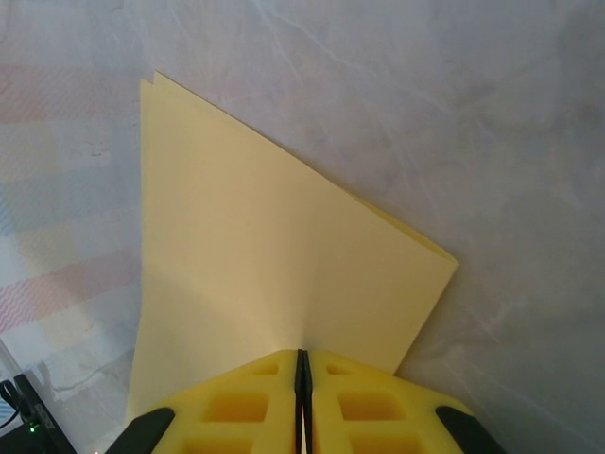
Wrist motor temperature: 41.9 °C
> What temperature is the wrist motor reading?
The wrist motor is reading 41.9 °C.
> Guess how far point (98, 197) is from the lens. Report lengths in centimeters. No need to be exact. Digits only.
15
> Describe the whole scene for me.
A folded or layered piece of plain yellow paper lies on a greyish, creased surface, with a pale checked pattern showing on the left. Yellow gripper fingers with black parts reach in from the bottom edge. A black object with a small green light is in the lower left corner.
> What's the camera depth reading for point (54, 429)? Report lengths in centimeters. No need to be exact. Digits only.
41
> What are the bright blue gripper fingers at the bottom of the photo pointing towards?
The gripper fingers are yellow, not blue, and they point towards the yellow paper.
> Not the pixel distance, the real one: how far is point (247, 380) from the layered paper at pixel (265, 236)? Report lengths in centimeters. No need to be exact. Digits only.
3
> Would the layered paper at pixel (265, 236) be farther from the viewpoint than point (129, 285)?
no
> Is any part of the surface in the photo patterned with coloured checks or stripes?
Yes, on the left side.
